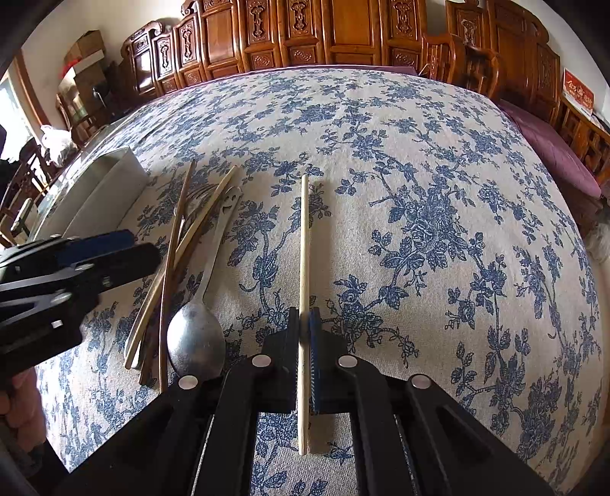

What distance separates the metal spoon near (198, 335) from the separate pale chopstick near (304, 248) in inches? approximately 3.3 in
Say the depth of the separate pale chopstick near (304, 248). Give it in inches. approximately 5.9 in
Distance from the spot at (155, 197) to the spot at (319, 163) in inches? approximately 7.1 in
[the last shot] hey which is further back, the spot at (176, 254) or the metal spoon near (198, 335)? the spot at (176, 254)
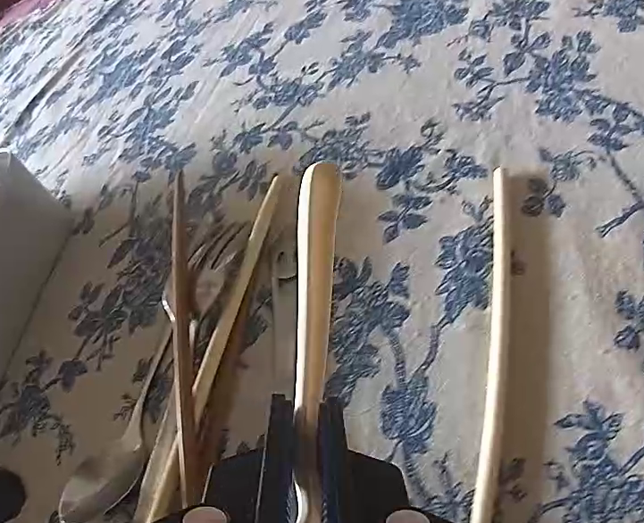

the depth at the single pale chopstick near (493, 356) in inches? approximately 6.3 in
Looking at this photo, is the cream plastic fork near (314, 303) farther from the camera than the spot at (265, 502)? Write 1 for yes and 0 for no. 1
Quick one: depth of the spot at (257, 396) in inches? approximately 7.2 in
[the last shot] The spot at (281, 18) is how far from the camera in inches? approximately 13.5 in
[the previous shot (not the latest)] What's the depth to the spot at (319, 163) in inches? approximately 8.0 in
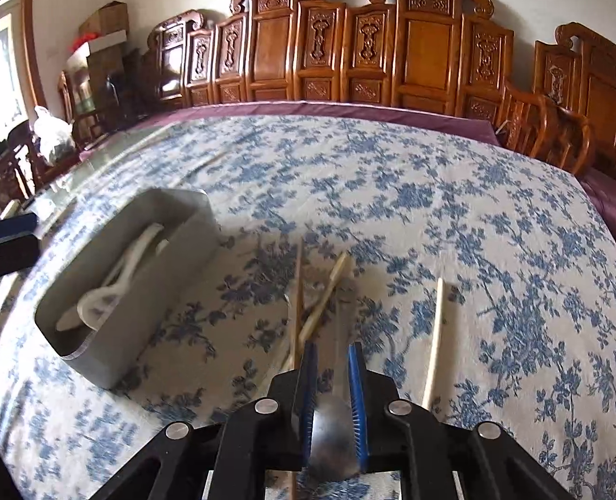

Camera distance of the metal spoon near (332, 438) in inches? approximately 6.0 in
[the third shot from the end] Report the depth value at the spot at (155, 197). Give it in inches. approximately 8.6 in
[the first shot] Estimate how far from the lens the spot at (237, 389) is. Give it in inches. approximately 2.5 in
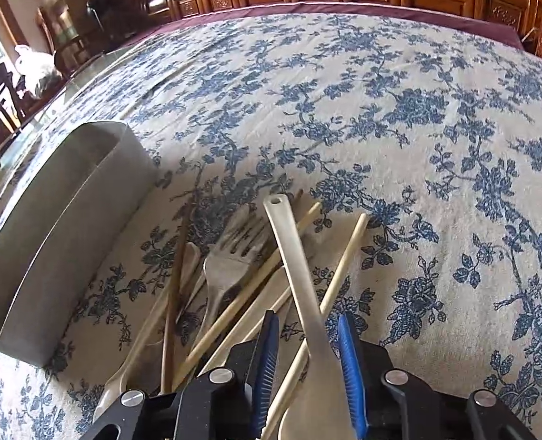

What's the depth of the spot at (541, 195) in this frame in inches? approximately 5.7 in
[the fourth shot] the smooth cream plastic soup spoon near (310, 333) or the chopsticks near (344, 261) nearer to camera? the smooth cream plastic soup spoon
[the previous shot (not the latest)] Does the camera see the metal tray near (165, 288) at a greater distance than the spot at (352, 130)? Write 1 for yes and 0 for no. 0
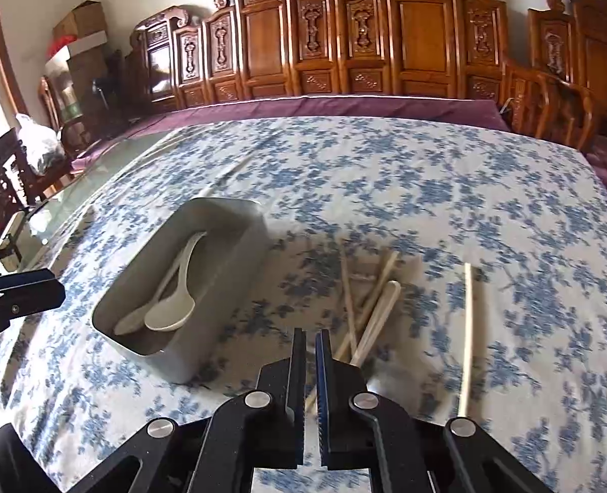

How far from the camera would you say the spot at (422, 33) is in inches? approximately 37.3 in
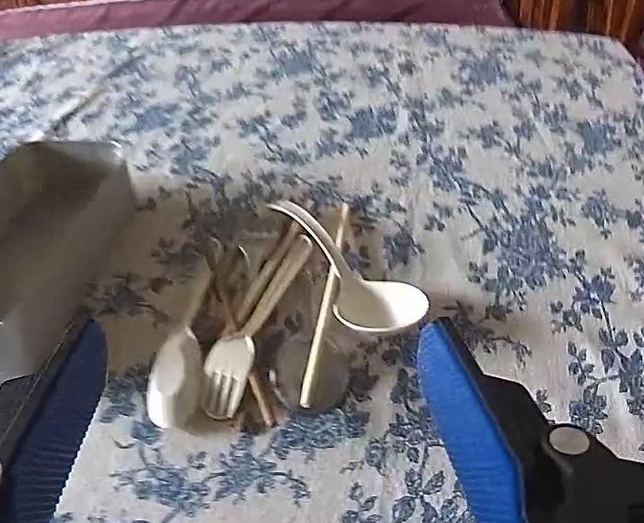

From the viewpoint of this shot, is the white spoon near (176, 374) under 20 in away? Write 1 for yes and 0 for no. 1
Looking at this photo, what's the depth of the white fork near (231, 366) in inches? approximately 12.0 in
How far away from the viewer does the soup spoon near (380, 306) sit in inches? approximately 13.9 in
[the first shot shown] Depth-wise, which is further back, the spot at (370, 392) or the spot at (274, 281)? the spot at (274, 281)
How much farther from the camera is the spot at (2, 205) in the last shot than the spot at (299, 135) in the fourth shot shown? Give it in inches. 7.6 in
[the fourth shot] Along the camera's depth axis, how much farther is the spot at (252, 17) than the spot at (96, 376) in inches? approximately 13.7 in
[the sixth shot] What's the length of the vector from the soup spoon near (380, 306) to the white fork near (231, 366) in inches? approximately 4.1 in
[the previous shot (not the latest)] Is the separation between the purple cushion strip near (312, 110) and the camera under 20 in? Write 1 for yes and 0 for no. 0
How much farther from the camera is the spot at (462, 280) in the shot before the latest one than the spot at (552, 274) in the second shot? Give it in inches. 4.5 in
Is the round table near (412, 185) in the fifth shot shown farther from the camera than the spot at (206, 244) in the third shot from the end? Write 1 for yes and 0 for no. 1
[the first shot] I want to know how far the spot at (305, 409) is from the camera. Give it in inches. approximately 3.9 in
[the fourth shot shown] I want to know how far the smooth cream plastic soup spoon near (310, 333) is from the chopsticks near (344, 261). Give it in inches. approximately 1.8 in
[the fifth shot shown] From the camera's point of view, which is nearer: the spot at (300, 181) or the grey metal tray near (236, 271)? the grey metal tray near (236, 271)
